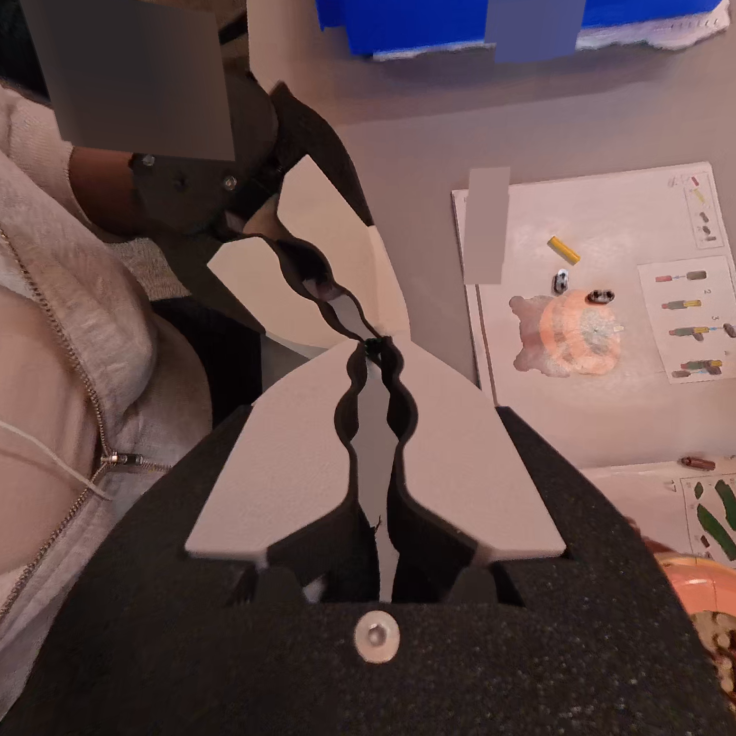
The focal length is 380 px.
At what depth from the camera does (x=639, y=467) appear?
230mm

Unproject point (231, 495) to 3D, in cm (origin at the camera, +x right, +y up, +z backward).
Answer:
(-2.6, -2.4, -7.3)

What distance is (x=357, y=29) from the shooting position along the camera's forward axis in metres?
0.268

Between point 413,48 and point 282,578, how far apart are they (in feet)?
1.171

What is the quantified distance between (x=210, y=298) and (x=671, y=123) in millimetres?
331

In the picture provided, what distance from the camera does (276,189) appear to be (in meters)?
0.172

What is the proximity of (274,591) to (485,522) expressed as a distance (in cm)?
3.6

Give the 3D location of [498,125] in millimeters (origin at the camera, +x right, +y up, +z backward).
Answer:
(95, 175, -276)

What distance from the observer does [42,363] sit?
7.80 inches

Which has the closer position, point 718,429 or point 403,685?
point 403,685

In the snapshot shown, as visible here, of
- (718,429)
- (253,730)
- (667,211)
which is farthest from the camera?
(667,211)

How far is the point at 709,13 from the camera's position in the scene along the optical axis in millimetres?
272

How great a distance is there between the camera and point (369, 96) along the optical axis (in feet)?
0.946

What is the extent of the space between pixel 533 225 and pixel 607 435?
0.147 metres

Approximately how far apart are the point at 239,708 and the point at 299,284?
147mm

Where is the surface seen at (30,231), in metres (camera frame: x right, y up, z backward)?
(-0.165, 0.067, -0.194)

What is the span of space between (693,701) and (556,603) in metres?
0.017

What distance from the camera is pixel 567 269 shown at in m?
0.255

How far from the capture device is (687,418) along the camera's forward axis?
0.755 ft

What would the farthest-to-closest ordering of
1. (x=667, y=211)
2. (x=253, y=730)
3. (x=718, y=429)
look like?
(x=667, y=211) > (x=718, y=429) > (x=253, y=730)

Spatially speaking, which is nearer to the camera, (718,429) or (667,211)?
(718,429)

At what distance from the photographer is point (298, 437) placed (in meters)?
0.085

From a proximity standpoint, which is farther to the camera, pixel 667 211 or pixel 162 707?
pixel 667 211
